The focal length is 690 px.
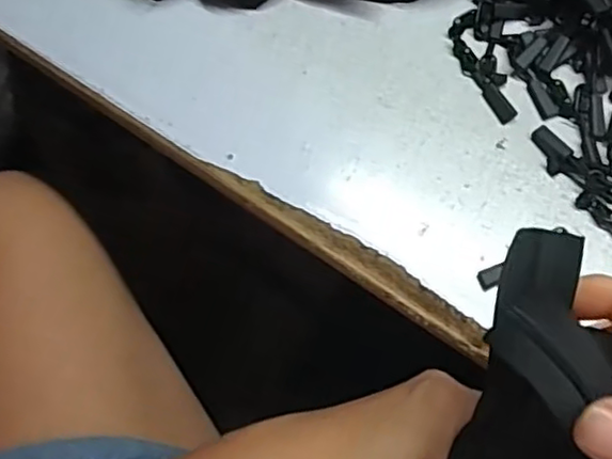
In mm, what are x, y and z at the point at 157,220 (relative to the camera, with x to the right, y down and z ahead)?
(-178, -17, 867)

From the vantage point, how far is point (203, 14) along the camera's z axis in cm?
40.9

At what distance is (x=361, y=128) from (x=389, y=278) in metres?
0.09

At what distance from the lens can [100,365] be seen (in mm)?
474

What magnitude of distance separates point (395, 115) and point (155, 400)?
25.7 cm

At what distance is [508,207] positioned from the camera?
34.5 cm

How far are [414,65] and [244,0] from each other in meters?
0.11

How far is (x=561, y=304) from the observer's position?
0.22 m

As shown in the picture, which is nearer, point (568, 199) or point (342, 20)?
point (568, 199)

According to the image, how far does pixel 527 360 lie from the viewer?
213mm

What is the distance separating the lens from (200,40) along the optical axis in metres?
0.40

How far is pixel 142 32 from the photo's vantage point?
410mm

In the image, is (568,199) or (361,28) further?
(361,28)

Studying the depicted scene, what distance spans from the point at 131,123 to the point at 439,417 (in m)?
0.23

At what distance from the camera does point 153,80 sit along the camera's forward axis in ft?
1.32

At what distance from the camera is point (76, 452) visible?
0.44m

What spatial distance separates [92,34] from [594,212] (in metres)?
0.30

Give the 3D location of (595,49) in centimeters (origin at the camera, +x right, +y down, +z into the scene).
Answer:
(16.2, -10.1, 36.0)

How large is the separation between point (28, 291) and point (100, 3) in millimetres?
183

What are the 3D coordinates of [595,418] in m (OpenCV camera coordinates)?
(0.079, 0.051, 0.187)
